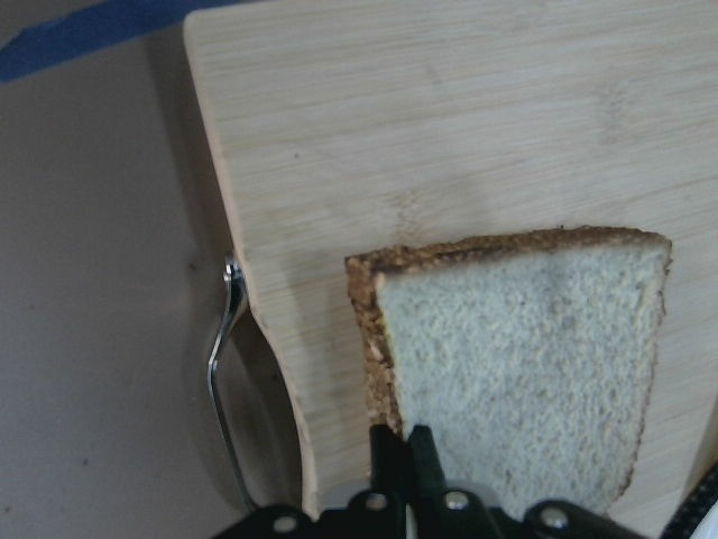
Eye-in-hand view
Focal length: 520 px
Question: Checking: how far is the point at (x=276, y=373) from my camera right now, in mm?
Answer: Around 172 mm.

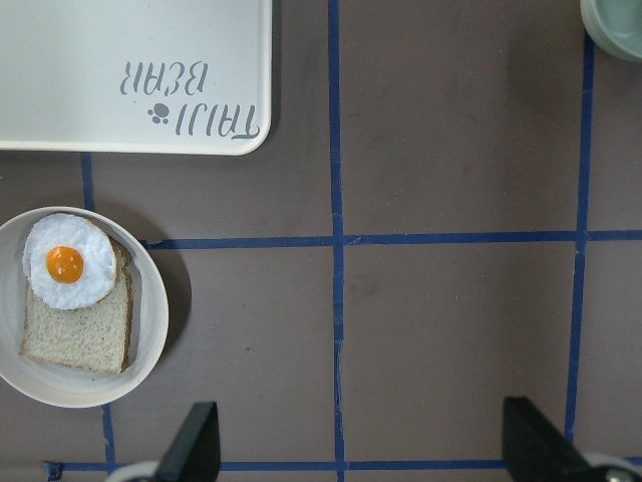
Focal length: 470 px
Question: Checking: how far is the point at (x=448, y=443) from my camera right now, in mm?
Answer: Around 487 mm.

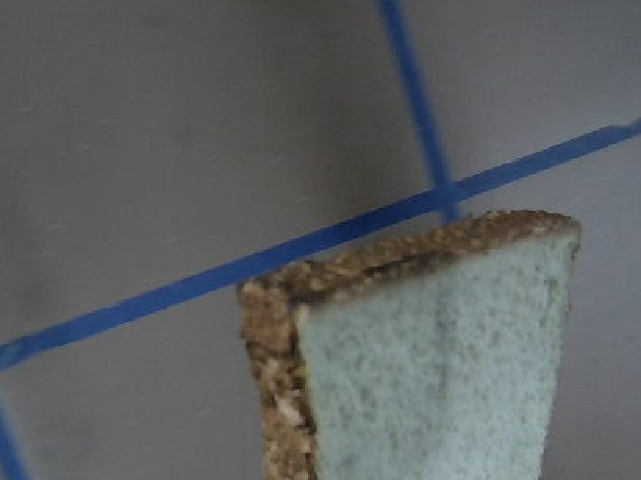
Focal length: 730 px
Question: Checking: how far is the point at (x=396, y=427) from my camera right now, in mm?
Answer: Around 165 mm.

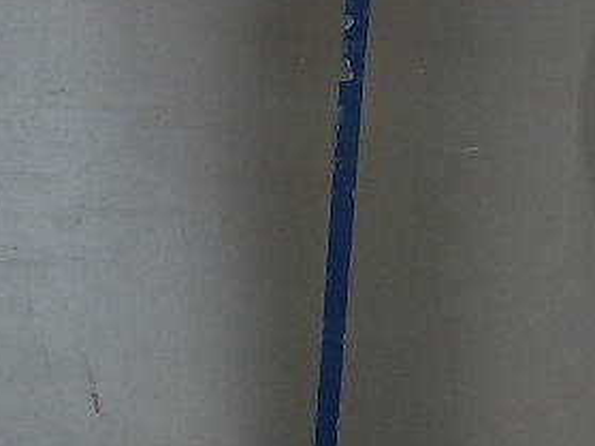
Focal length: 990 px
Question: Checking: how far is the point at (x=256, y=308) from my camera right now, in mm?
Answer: Around 434 mm.

